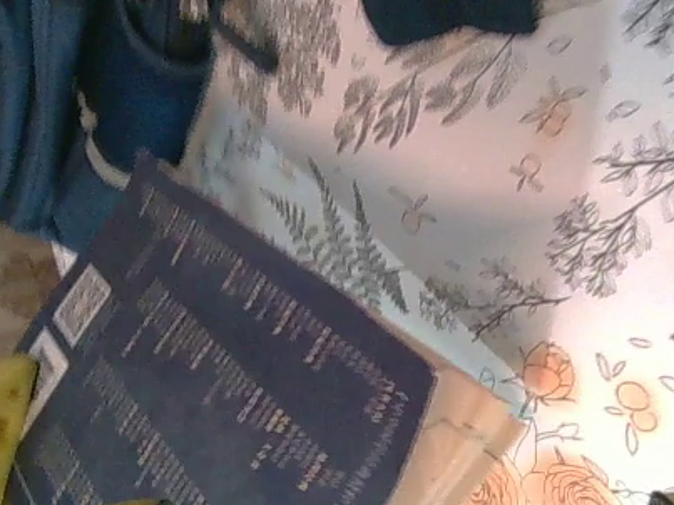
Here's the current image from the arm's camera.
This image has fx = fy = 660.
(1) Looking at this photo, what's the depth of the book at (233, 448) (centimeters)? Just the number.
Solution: 17.8
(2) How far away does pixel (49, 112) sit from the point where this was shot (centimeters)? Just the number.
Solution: 33.2
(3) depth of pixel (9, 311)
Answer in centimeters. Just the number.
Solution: 66.4
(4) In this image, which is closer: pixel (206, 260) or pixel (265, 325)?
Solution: pixel (265, 325)
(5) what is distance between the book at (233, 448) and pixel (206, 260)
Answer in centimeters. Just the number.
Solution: 6.6
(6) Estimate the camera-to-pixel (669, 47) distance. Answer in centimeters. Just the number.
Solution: 13.2
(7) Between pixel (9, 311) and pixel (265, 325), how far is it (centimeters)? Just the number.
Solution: 56.2
